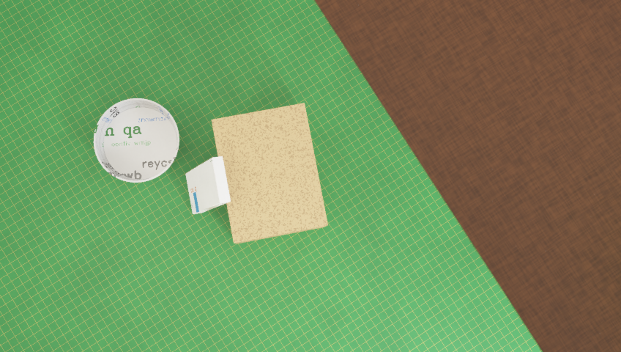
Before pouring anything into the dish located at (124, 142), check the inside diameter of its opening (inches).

Around 3.4 inches.

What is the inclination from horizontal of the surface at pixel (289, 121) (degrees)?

Around 0 degrees.

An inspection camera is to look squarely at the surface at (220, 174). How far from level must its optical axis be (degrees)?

Around 67 degrees.

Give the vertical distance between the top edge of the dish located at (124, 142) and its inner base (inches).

Around 0.9 inches.

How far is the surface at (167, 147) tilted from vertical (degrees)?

Around 90 degrees.

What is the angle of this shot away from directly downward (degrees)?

Around 6 degrees.

